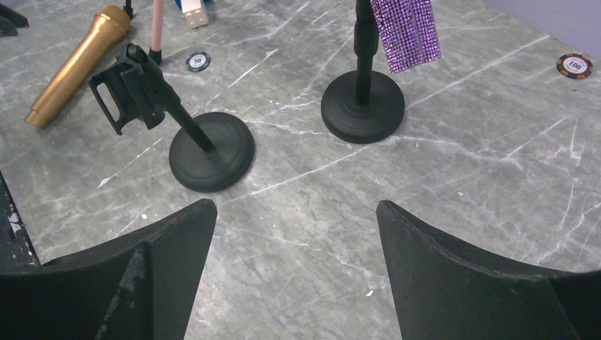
How far away is the glittery purple microphone @ (403, 15) from the hand's fingertips?
=> 15.0 centimetres.
Measure how far the round-base stand @ (209, 170) is from the gripper's fingertips.
=> 26.6 centimetres.
